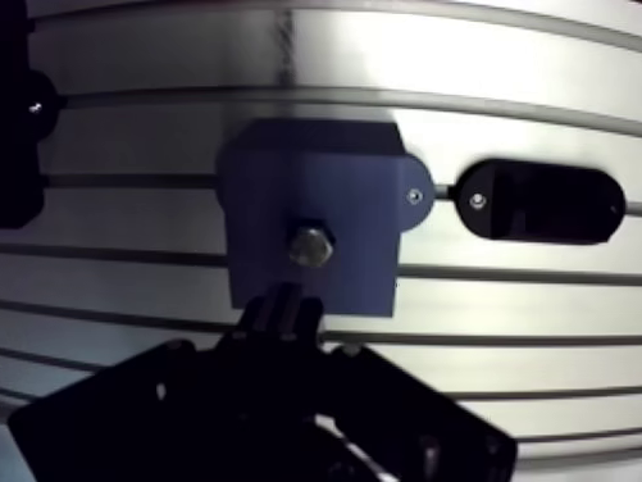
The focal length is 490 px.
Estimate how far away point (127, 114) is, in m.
0.244
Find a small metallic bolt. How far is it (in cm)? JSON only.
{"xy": [312, 248], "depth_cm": 19.7}
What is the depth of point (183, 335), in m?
0.311
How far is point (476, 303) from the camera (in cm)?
30.2
